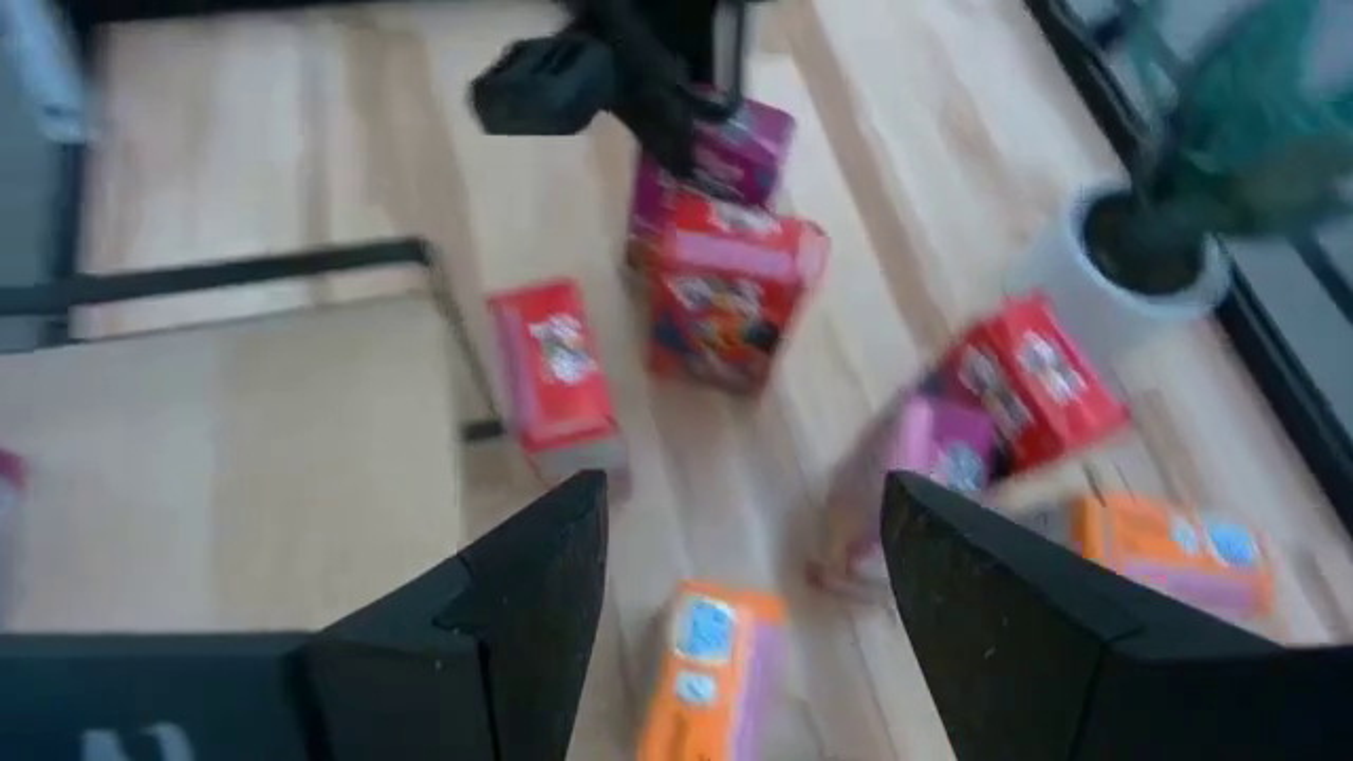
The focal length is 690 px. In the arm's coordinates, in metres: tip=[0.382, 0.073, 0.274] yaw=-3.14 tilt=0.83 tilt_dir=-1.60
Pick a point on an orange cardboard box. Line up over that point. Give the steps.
Orange cardboard box: at (698, 666)
Where the gripper would land: (697, 629)
Offset right in the picture ≈ 0.000 m
Offset up in the picture ≈ -0.013 m
Picture right, in the arm's axes = (cos(yaw), sin(yaw)) = (cos(-3.14), sin(-3.14)) = (-1.000, -0.002)
Picture up, in the arm's axes = (-sin(yaw), cos(yaw)) = (0.002, -1.000)
Move = offset right * picture right + offset up * picture up = 0.000 * (-1.000, -0.002) + (-0.013) * (0.002, -1.000) = (0.000, 0.013) m
New position = tip + move = (0.382, 0.073) + (0.000, 0.013) = (0.382, 0.086) m
Length of the move = sqrt(0.000^2 + 0.013^2) = 0.013 m
Already lined up (within 0.02 m)? 0.013 < 0.02, so yes
